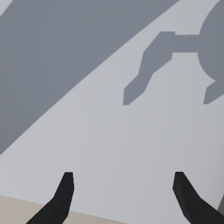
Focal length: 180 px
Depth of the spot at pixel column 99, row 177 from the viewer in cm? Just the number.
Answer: 22.2
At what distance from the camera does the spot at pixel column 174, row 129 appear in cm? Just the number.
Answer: 20.4
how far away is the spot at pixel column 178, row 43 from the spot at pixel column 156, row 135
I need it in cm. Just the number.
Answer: 10.0
